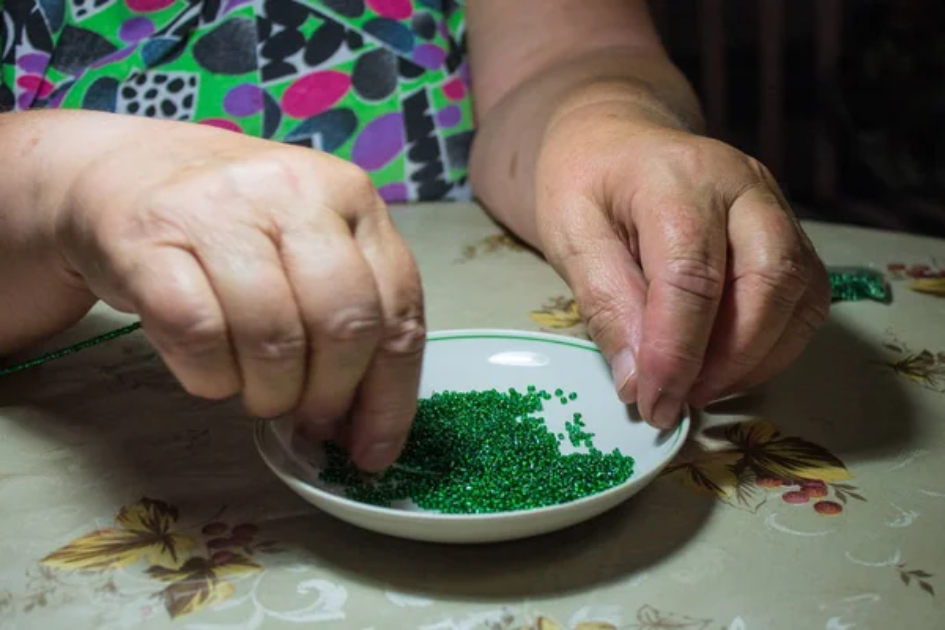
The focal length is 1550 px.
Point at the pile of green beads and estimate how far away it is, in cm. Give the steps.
Location: (484, 459)
Opposite edges: (323, 468), (632, 459)
Size in pixels = sqrt((632 - 323)**2 + (468 - 459)**2) = 309 px
True size ~ 10.1 cm
Distance from the camera = focal length * true size / size in pixels = 1550 * 10.1 / 309 = 50.7 cm
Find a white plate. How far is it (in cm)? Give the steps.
Location: (498, 374)
Opposite edges: (281, 478), (687, 418)
Size in pixels = sqrt((687 - 281)**2 + (478 - 418)**2) = 410 px
True size ~ 14.4 cm
Distance from the camera = focal length * true size / size in pixels = 1550 * 14.4 / 410 = 54.4 cm
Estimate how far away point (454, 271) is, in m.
0.668
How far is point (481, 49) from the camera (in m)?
0.791
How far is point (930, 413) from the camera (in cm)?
53.4
